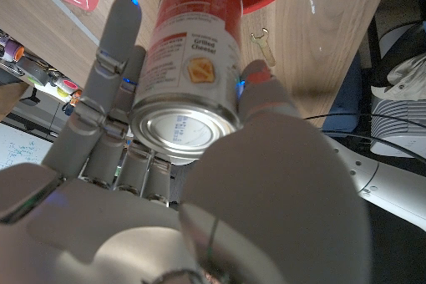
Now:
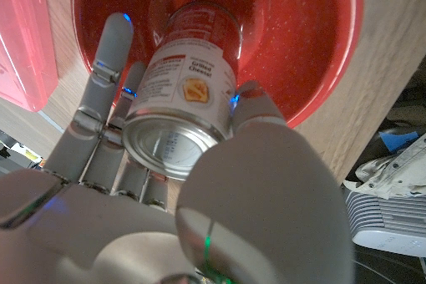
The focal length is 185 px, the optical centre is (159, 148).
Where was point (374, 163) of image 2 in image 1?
[411, 61]
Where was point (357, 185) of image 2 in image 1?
[386, 89]
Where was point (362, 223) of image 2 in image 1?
[384, 131]
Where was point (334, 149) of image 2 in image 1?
[352, 5]
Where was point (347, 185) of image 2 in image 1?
[375, 92]
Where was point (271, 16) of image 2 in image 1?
out of view
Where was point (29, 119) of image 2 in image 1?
[70, 38]
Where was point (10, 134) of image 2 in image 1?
[50, 61]
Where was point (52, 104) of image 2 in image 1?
[92, 13]
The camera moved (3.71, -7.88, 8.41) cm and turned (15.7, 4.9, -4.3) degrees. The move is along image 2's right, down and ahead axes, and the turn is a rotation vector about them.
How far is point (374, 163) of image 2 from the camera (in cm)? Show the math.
Same point in image 1: (411, 61)
Lens distortion: small, but non-square pixels can throw off triangulation
Depth ≈ 74.1 cm
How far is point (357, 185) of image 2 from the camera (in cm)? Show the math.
Same point in image 1: (386, 89)
Lens distortion: small, but non-square pixels can throw off triangulation
Depth ≈ 82.9 cm
